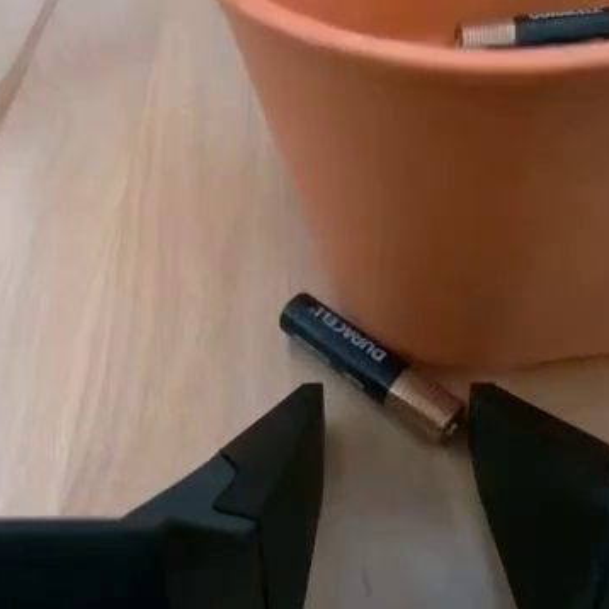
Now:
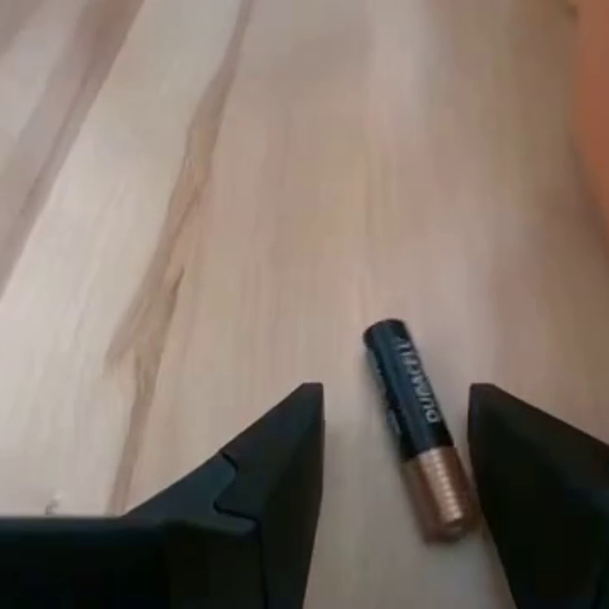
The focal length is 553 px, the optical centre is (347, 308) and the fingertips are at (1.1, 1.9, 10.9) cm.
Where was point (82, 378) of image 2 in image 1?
out of view
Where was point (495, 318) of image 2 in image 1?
[228, 290]
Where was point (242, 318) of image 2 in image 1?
out of view
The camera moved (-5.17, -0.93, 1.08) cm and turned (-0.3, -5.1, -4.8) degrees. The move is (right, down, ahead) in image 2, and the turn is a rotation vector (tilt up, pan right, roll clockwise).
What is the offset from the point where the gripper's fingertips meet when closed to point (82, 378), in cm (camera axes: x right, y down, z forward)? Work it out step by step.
Same point in image 1: out of view, so can't triangulate
Depth ≈ 12.7 cm
Right of the camera = (x - centre x) · depth / focal length = (82 - 347) · 12.7 / 553 = -6.1 cm
Down from the camera = (y - centre y) · depth / focal length = (378 - 308) · 12.7 / 553 = 1.6 cm
From the fingertips = (right, down, depth) - fingertips = (-6.1, 1.6, 12.7) - (1.1, 1.9, 10.9) = (-7.2, -0.3, 1.8) cm
Is that point where the fingertips would close? no
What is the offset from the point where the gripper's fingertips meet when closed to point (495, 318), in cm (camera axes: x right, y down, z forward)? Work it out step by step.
Same point in image 1: (228, 290)
Lens distortion: small
With the camera's turn undone = (228, 290) rotated by (0.3, 5.1, 4.8) degrees = (281, 280)
Disparity in x = 281 - 495 = -214 px
Pixels from centre = 281 - 347 = -66 px
Depth = (focal length · move right - pixels from centre · move ahead) / disparity = (553 · (-5.17) - (-66) · 1.08) / (-214) = (-2859.01 - (-71.28)) / (-214) = -2787.73 / (-214) = 13.0 cm
Right of the camera = (x - centre x) · depth / focal length = (495 - 347) · 13.0 / 553 = 3.5 cm
Down from the camera = (y - centre y) · depth / focal length = (318 - 308) · 13.0 / 553 = 0.2 cm
From the fingertips = (right, down, depth) - fingertips = (3.5, 0.2, 13.0) - (1.1, 1.9, 10.9) = (2.4, -1.7, 2.1) cm
Is that point where the fingertips would close? no
